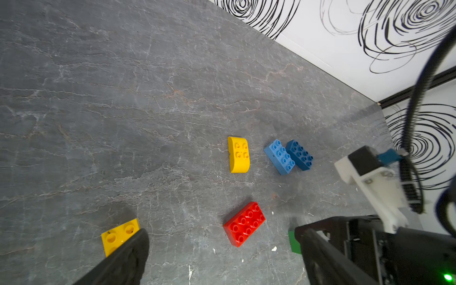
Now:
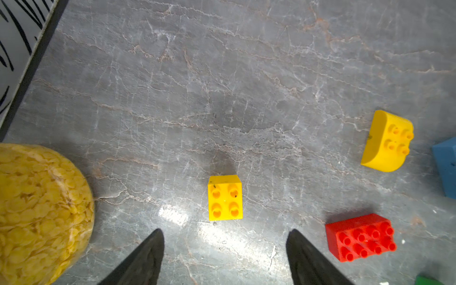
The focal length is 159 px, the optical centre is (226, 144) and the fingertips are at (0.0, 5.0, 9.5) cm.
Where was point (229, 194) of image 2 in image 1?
[125, 232]
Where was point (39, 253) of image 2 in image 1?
out of view
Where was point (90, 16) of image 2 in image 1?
out of view
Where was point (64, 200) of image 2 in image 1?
out of view
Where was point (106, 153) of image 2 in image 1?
out of view
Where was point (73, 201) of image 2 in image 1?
out of view
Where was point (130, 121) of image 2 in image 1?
out of view
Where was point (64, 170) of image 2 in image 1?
out of view
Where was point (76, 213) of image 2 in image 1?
out of view
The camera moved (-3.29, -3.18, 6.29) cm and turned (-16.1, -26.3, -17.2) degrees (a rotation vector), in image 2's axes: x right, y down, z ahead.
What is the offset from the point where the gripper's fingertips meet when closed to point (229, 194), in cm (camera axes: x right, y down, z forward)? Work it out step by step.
Same point in image 1: (125, 232)
Lens distortion: small
With the camera's turn undone = (125, 232) rotated by (16.1, 26.3, 17.2) degrees = (202, 155)
Disparity in y = 155 − 194 = -39 px
Pixels from centre = 155 − 144 = 11 px
Depth = (focal length × move down − pixels from centre × move ahead) ÷ disparity = (159 × (-3.18) − 11 × 6.29) ÷ (-39) = (-505.62 − 69.19) ÷ (-39) = -574.81 ÷ (-39) = 14.7 cm
Right of the camera ≈ 0.3 cm
Down from the camera ≈ 4.3 cm
From the fingertips = (right, down, depth) − fingertips = (0.3, 4.3, 14.7) − (0.0, 5.0, 9.5) = (0.3, -0.7, 5.2) cm
Is that point where the fingertips would close? no
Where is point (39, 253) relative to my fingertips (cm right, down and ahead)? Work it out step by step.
Same point in image 1: out of view, so can't triangulate
Estimated depth ≈ 12.4 cm
Right of the camera ≈ -14.6 cm
Down from the camera ≈ 8.0 cm
From the fingertips = (right, down, depth) − fingertips = (-14.6, 8.0, 12.4) − (0.0, 5.0, 9.5) = (-14.6, 3.0, 2.9) cm
Is that point where the fingertips would close? no
